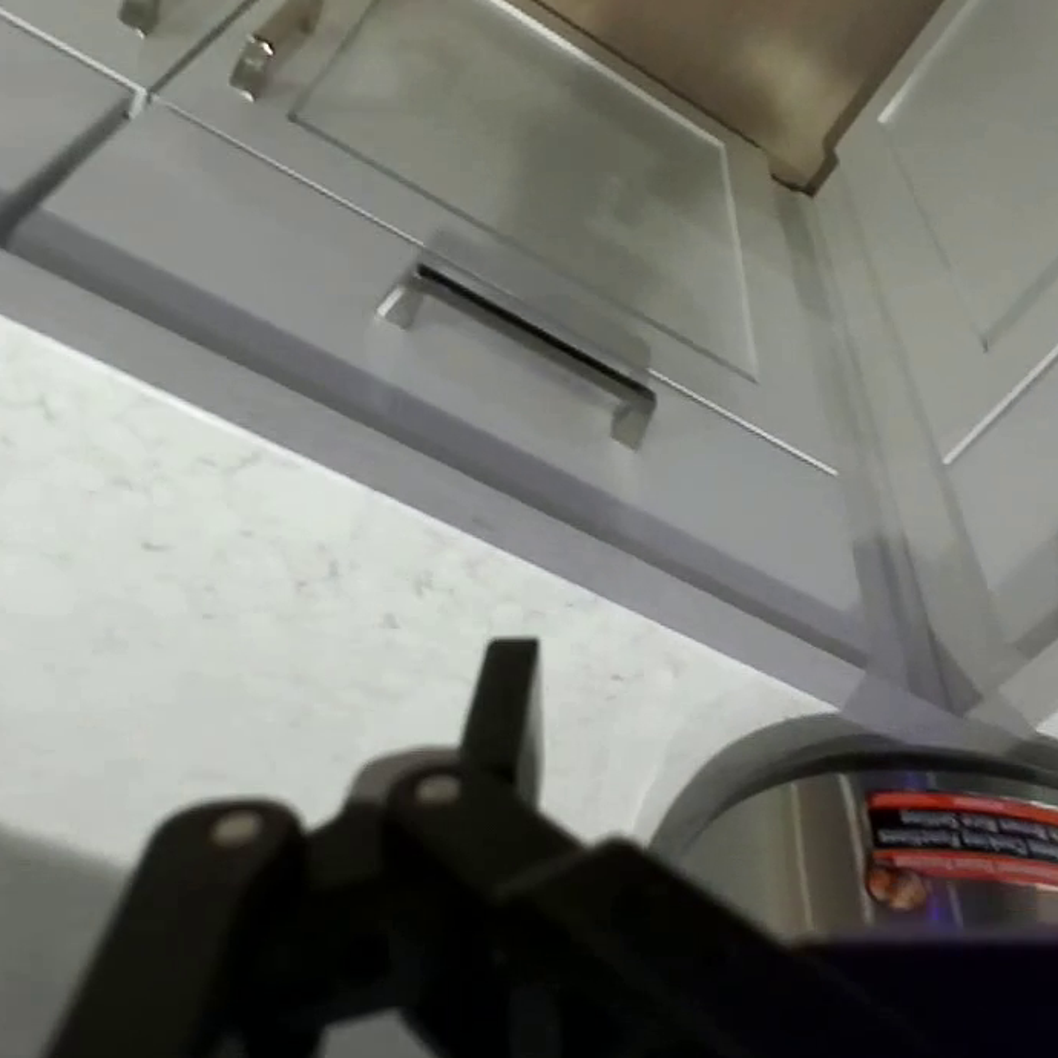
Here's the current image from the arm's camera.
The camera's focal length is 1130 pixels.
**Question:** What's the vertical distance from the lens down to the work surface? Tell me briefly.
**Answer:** It's 0.334 metres up.

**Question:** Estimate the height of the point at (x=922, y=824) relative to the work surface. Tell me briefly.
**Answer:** It's 0.071 metres up.

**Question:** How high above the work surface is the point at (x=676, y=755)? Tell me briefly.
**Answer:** Its height is 0.000 metres.

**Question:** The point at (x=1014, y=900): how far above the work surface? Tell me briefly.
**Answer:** It's 0.101 metres up.

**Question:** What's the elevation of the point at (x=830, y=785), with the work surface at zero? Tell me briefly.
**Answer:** Its height is 0.051 metres.

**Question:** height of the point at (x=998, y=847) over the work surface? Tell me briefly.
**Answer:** Its height is 0.079 metres.

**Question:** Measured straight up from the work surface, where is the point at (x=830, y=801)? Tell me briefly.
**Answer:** It's 0.058 metres up.

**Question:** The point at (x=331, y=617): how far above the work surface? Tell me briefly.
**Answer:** It's 0.000 metres up.

